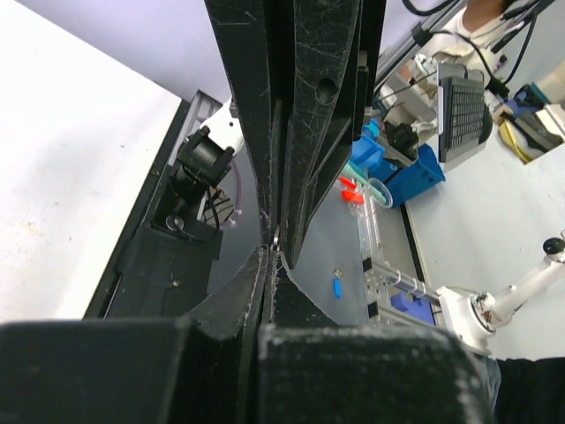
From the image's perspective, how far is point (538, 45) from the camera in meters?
2.778

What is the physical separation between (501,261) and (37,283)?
93.21 inches

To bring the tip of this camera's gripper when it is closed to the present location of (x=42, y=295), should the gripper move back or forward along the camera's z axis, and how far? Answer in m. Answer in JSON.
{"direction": "forward", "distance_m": 0.267}

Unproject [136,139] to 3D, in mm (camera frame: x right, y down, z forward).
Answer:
(-263, -140, 630)

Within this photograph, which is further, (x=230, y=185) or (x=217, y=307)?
(x=230, y=185)

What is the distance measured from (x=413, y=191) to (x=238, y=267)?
2332mm

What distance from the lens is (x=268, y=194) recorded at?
0.493 feet

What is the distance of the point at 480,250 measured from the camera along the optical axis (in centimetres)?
223.8

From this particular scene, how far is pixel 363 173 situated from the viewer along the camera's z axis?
3.603 feet

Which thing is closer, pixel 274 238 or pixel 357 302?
pixel 274 238

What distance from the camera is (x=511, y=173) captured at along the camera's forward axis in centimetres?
230.4

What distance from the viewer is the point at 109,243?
50.0 centimetres

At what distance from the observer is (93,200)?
0.518 metres

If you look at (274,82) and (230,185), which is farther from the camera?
(230,185)

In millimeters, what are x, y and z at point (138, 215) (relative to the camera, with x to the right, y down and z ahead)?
(-228, 0, 553)

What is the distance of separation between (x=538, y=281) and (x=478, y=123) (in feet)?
1.243

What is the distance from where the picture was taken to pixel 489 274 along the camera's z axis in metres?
2.127

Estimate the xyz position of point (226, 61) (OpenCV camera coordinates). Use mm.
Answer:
(-21, -60, 134)

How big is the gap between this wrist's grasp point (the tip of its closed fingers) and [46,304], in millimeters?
394

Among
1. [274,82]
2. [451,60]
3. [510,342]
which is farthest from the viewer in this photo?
[510,342]

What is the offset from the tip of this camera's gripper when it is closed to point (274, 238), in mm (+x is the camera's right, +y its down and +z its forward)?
(2, -7, 5)

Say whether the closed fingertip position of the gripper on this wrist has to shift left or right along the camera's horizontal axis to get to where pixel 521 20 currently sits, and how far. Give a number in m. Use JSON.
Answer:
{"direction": "right", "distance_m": 0.344}

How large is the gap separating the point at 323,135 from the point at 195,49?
70.5 cm

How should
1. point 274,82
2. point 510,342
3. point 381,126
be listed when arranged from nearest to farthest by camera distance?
1. point 274,82
2. point 381,126
3. point 510,342

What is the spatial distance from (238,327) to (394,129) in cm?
145.9

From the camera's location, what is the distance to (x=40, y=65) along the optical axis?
1.925 feet

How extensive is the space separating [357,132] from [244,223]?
20.08 inches
